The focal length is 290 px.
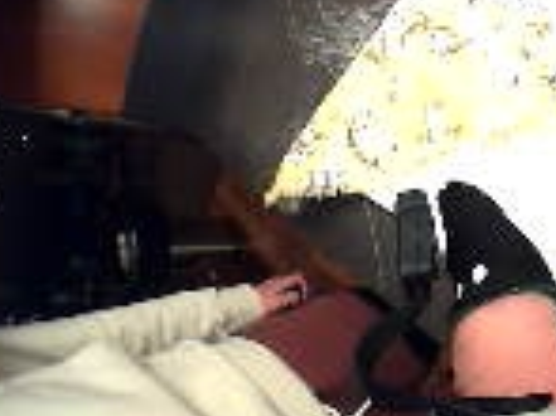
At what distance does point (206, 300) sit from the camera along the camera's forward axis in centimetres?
54.2

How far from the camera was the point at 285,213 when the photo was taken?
0.426 meters

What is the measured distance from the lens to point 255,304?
0.582 meters

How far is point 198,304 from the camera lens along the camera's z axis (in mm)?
531

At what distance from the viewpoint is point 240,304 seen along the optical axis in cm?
56.7

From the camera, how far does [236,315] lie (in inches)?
21.96
